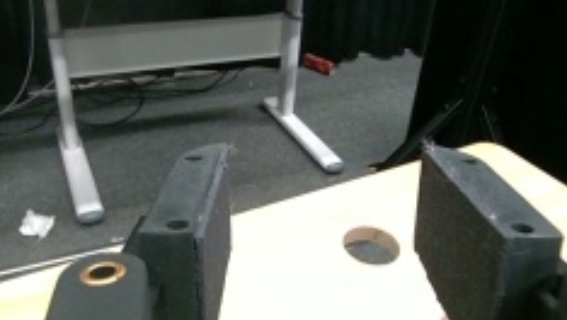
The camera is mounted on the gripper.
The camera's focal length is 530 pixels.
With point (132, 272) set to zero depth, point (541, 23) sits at four feet.
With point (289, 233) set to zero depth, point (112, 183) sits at three feet.
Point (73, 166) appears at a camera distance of five feet.
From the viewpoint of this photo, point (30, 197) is five feet away.
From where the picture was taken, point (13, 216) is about four feet away.
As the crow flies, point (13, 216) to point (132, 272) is five feet.
